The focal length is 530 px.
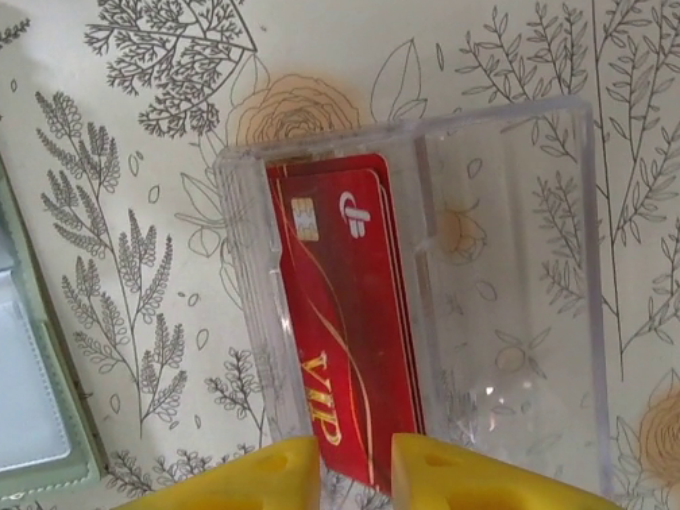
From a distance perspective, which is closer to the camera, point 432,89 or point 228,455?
point 432,89

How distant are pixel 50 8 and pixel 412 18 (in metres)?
0.103

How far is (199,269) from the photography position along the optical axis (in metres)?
0.166

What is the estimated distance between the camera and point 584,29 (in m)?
0.155

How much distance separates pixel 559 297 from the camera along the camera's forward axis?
0.172m

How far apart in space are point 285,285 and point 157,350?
5.5cm

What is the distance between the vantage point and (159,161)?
6.24 inches

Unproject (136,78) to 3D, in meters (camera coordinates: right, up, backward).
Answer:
(-0.059, 0.051, -0.154)

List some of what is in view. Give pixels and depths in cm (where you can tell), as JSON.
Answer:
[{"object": "clear plastic tray", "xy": [509, 274]}, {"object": "red credit cards", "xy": [347, 315], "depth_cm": 13.3}]

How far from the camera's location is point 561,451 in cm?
18.4

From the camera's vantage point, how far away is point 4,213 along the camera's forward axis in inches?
6.22

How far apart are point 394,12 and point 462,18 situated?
20mm

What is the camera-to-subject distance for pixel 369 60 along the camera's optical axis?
15.5 centimetres

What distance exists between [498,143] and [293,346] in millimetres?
90

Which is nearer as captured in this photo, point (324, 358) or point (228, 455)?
point (324, 358)

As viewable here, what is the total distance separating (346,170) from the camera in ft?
0.393

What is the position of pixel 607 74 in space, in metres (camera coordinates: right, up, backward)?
(0.082, 0.055, -0.158)
